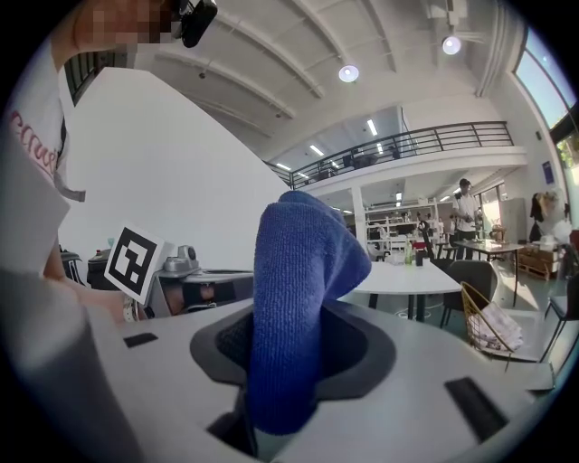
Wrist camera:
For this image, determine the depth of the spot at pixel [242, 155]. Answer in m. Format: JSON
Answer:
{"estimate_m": 2.01}
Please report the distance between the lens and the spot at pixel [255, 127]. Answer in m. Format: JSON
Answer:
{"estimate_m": 5.16}
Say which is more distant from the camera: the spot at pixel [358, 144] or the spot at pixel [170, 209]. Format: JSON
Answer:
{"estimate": "spot at pixel [358, 144]"}
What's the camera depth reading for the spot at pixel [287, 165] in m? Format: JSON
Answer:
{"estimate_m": 7.78}
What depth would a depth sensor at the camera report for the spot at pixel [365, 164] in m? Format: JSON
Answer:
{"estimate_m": 3.86}
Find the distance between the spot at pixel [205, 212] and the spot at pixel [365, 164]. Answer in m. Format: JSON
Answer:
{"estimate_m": 4.62}
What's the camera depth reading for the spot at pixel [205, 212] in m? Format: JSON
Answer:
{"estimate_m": 1.52}
